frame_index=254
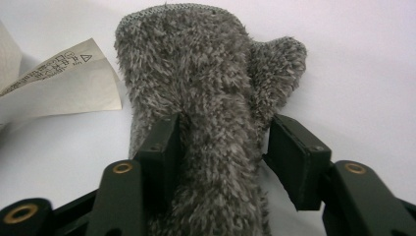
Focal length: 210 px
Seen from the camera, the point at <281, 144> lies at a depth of 8.3 centimeters.
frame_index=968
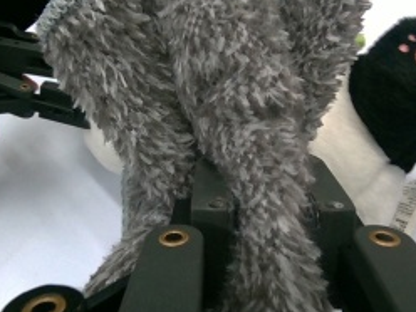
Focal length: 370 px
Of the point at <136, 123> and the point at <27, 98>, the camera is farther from the point at <27, 98>.
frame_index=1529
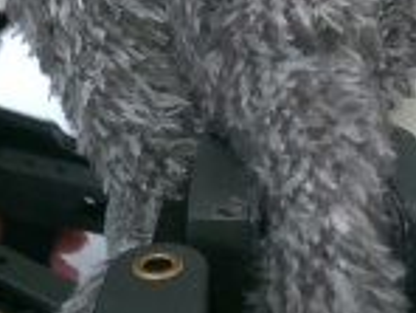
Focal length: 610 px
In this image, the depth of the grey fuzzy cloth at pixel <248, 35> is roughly 8.7 centimeters.
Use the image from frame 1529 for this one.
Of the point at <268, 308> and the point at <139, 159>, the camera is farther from the point at <139, 159>.
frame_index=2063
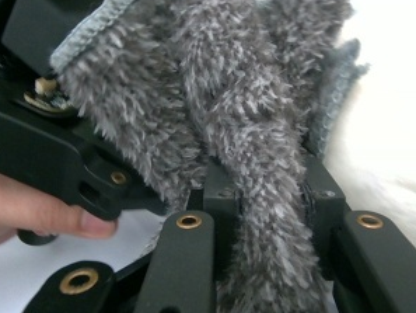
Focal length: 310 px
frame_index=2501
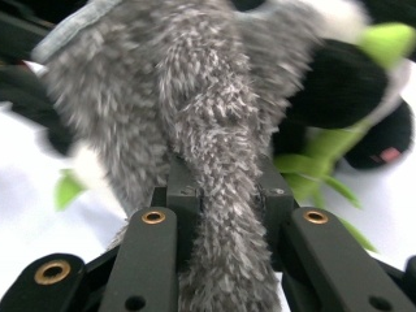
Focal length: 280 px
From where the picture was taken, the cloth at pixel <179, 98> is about 8.8 centimeters away.
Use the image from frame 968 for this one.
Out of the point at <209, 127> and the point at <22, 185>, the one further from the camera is the point at <22, 185>.
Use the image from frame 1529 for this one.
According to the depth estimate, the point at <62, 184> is 20.3 centimeters from the camera.
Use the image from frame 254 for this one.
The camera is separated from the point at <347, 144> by 11.3 centimeters.
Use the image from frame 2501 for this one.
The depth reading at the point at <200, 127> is 8.5 centimeters.
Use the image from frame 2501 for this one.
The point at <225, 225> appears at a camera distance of 7.3 centimeters.
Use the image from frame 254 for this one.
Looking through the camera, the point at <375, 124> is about 11.5 centimeters away.
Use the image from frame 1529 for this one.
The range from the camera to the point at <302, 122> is 8.2 centimeters.
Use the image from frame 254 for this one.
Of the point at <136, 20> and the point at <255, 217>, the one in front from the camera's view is the point at <255, 217>.
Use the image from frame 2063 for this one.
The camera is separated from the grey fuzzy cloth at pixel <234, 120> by 8.3 centimeters.
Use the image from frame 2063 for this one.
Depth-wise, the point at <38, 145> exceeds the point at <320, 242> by 4.6 centimeters.
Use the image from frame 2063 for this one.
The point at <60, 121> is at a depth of 12.8 centimeters.
